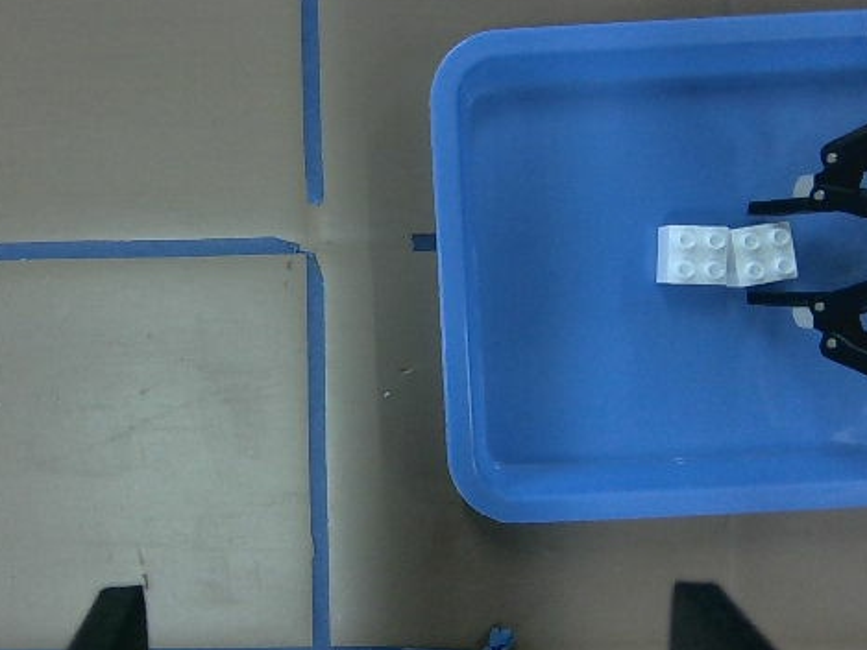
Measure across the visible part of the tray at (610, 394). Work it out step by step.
True size ≈ 26.7 cm
Edge pixels: (669, 20), (694, 515)
Size in pixels = sqrt((694 - 669)^2 + (515 - 20)^2) = 496 px
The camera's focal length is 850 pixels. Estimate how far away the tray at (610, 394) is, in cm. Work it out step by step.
Distance from the camera = focal length * true size / size in pixels = 850 * 26.7 / 496 = 45.8 cm
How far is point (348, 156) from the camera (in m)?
0.494
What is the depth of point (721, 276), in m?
0.465
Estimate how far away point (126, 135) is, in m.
0.497
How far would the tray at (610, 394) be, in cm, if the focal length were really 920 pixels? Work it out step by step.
Distance from the camera = focal length * true size / size in pixels = 920 * 26.7 / 496 = 49.5 cm
